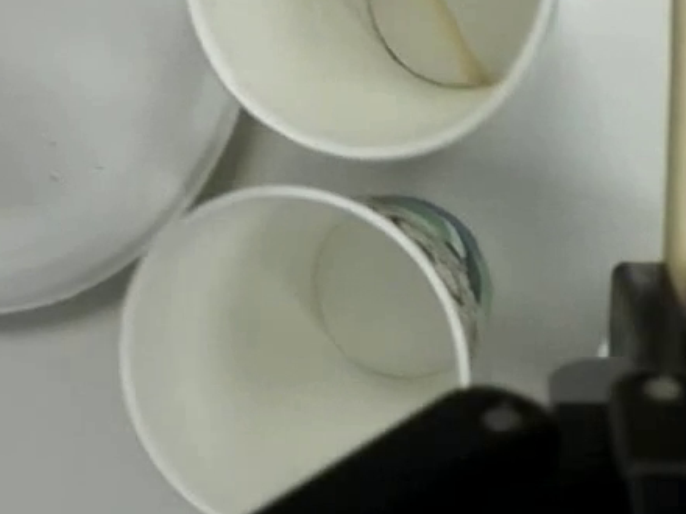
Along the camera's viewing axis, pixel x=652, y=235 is 358 mm out.
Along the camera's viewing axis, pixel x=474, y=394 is 122 mm out.
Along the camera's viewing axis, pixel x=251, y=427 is 326 mm out.
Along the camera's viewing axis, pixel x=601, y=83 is 355 mm out.
